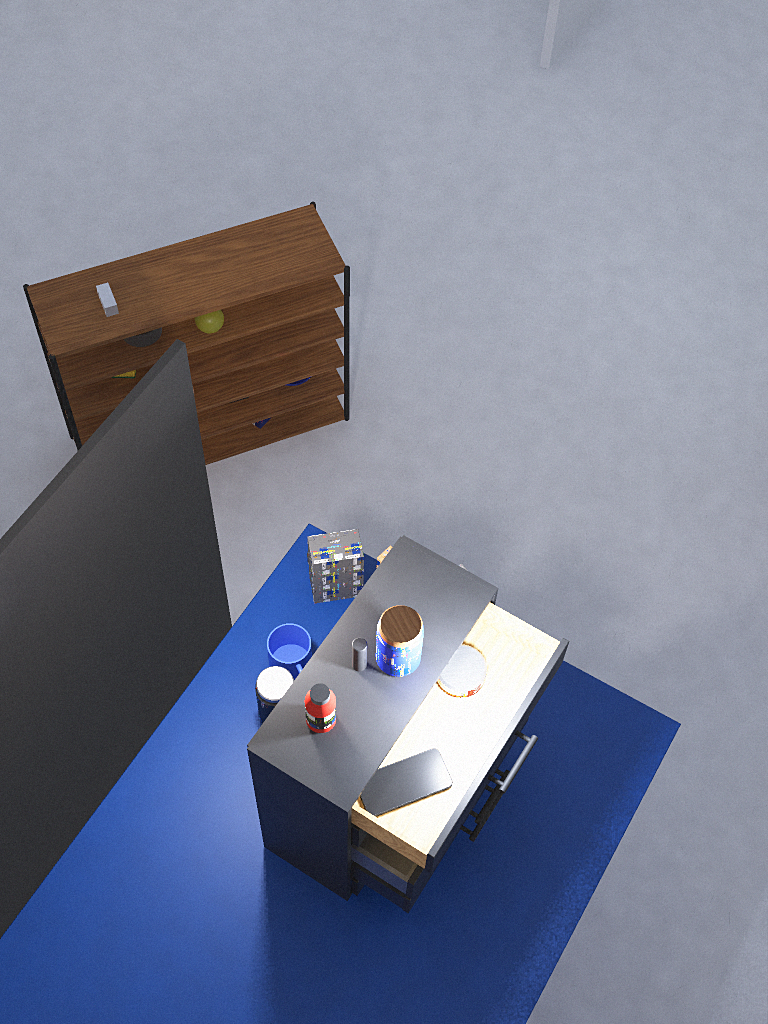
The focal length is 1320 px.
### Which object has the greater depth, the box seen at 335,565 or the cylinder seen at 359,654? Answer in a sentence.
The box is farther.

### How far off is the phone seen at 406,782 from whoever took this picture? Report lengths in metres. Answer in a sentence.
It's about 2.10 m away.

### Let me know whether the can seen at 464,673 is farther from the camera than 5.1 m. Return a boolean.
false

